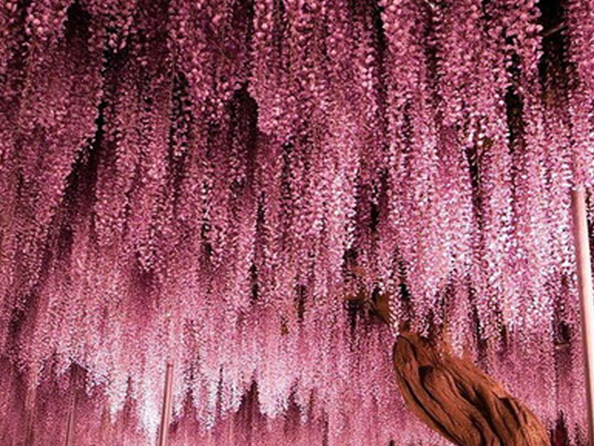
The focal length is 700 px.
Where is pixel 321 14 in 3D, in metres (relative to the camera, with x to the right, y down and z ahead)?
(0.11, -0.90, 3.07)

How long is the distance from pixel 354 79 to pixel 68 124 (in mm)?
1513

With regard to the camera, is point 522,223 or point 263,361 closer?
point 522,223

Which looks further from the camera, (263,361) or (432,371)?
(263,361)

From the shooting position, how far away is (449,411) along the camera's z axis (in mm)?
5785

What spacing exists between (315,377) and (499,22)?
17.1 ft

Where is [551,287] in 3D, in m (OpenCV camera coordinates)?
(2.21, 0.57, 6.06)

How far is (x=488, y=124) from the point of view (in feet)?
11.6

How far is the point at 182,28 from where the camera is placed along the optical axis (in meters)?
2.99

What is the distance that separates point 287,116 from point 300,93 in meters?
0.12

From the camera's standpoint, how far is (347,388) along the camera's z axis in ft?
26.2

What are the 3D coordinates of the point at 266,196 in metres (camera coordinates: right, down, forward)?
(-0.21, -0.17, 4.69)

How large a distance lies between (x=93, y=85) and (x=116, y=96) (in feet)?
1.26

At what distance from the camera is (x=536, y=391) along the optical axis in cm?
845

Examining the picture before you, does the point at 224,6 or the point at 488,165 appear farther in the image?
the point at 488,165

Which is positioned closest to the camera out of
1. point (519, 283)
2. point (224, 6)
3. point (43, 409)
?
point (224, 6)

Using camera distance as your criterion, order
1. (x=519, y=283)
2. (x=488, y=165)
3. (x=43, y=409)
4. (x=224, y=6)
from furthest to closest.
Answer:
(x=43, y=409) → (x=519, y=283) → (x=488, y=165) → (x=224, y=6)

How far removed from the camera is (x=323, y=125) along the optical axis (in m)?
3.68

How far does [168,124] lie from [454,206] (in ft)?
5.87

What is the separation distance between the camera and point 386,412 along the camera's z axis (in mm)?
9444

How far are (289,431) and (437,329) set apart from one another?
6324mm

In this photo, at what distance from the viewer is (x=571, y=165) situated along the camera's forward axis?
398 cm

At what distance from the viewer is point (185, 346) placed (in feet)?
23.8
